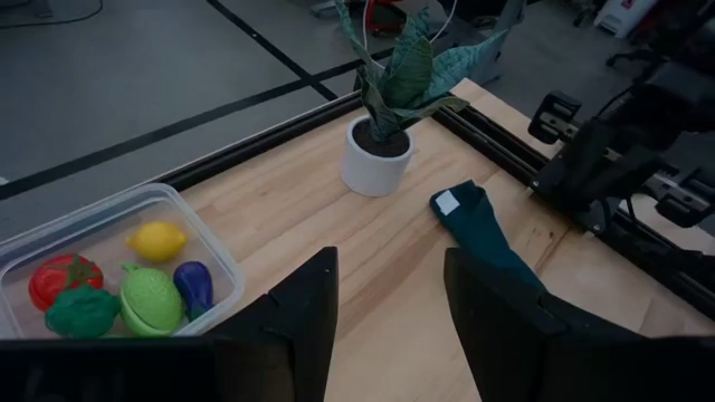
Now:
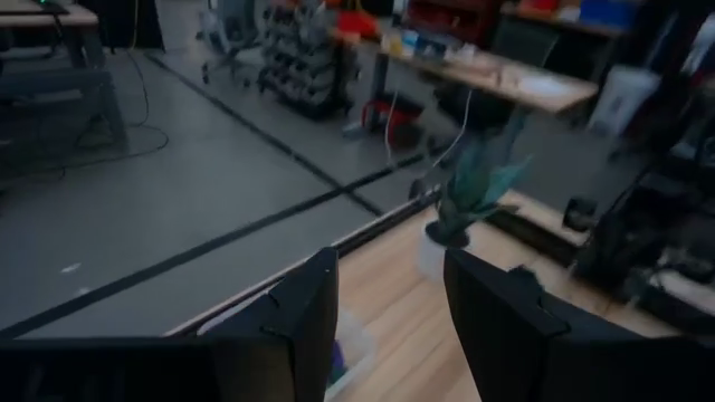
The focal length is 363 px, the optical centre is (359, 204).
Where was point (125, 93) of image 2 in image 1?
out of view
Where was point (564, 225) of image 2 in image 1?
[531, 131]
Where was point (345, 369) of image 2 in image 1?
[215, 306]
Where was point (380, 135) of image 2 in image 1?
[358, 18]
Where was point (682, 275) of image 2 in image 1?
[661, 206]
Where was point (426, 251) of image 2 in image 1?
[353, 159]
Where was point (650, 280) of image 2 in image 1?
[620, 208]
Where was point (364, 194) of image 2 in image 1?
[334, 87]
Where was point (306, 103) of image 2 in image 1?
out of view
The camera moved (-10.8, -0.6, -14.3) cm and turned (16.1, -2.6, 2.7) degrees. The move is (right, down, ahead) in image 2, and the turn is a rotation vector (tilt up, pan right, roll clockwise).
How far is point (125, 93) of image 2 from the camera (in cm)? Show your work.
Match in image 1: out of view, so can't triangulate
Estimated depth: about 334.7 cm
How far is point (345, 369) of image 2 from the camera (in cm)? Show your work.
Match in image 1: (215, 306)
Lens distortion: small
With the camera's turn undone = (215, 306) rotated by (-16.1, 2.6, -2.7) degrees = (224, 433)
Disparity in x = 224 - 345 = -121 px
Pixels from centre = 224 - 359 = -135 px
Depth = (focal length * move right - pixels from centre * move ahead) / disparity = (363 * (-10.8) - (-135) * (-14.3)) / (-121) = (-3920.4 - 1930.5) / (-121) = -5850.9 / (-121) = 48.4 cm
